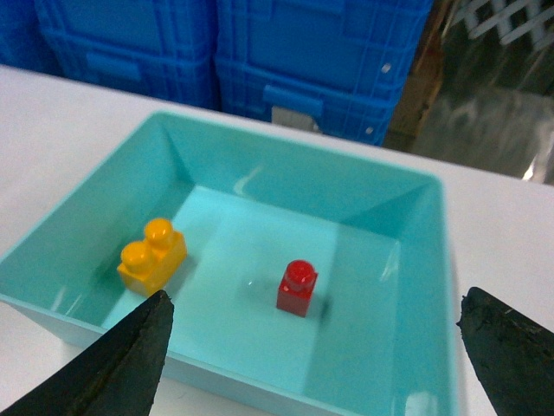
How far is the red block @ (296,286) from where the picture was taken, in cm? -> 30.6
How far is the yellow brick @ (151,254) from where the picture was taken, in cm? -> 30.8
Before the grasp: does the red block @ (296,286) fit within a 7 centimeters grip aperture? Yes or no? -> yes
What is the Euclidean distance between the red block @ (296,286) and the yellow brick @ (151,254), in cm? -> 13.1
